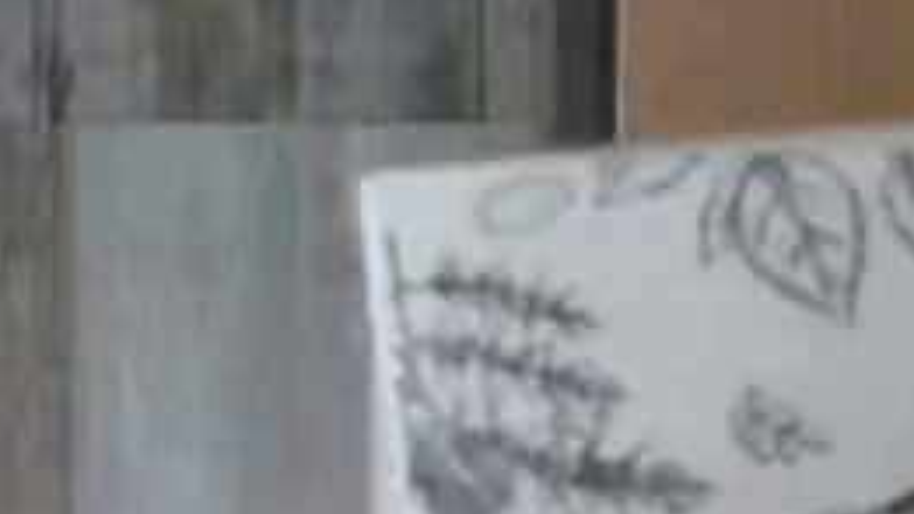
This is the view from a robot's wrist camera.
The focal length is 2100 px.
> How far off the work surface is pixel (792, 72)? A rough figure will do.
approximately 0 inches
